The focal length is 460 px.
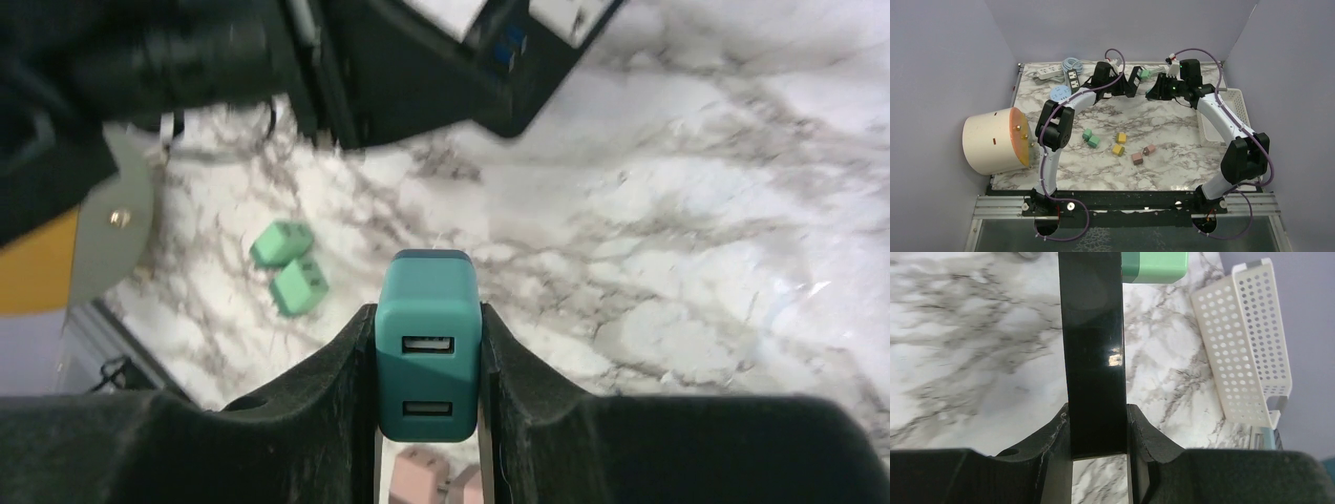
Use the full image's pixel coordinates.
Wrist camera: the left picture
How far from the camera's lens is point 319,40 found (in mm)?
190

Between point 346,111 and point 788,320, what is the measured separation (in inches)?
10.60

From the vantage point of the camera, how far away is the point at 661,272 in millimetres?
293

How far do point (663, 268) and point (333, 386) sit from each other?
26.5cm

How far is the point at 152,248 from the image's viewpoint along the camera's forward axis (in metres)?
0.597

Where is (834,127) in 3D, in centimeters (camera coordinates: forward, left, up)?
(25.0, -21.5, 7.1)

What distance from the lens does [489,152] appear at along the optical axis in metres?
0.355

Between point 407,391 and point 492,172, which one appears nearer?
point 407,391

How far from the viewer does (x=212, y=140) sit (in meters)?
0.532

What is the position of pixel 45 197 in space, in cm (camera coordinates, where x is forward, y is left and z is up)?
(21.2, 19.0, 2.7)

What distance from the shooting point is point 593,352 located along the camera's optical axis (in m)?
0.314

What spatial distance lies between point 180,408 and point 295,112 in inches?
7.69

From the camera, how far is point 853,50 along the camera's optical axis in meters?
0.247

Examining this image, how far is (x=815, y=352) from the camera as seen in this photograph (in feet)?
0.831

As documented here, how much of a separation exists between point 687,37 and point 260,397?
323mm

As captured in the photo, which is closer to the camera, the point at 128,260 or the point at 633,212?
the point at 633,212

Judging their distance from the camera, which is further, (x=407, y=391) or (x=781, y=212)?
(x=781, y=212)
